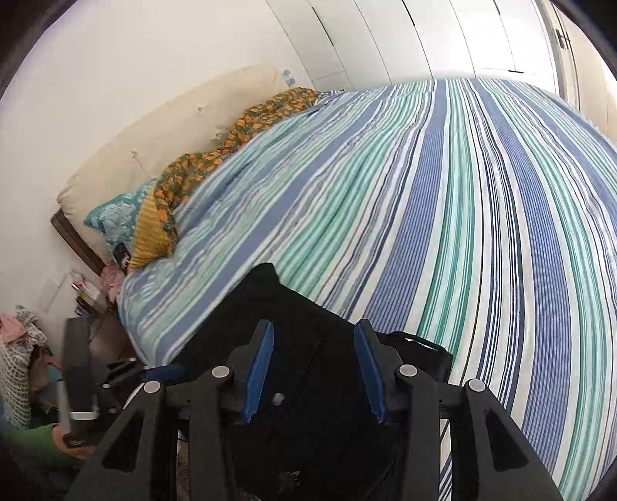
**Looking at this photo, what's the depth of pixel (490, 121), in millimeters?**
Pixel (490, 121) sits about 410 millimeters away.

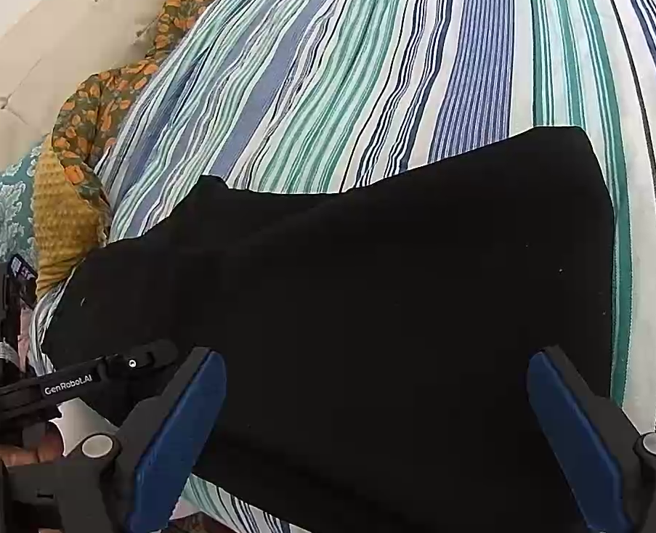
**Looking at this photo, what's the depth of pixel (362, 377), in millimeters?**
Pixel (362, 377) sits about 177 millimeters away.

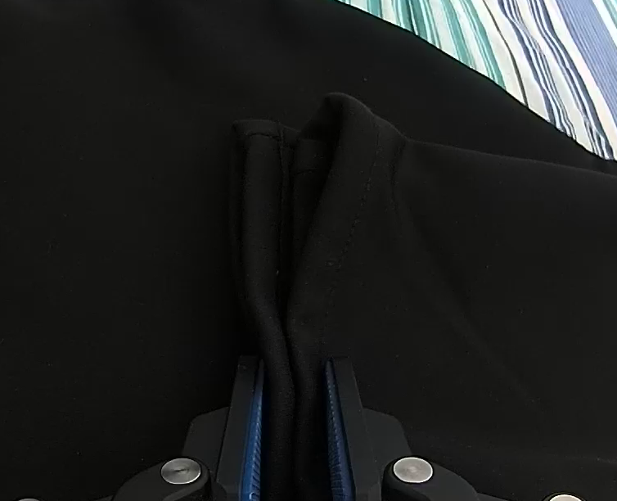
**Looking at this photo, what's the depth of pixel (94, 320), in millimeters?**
Pixel (94, 320) sits about 119 millimeters away.

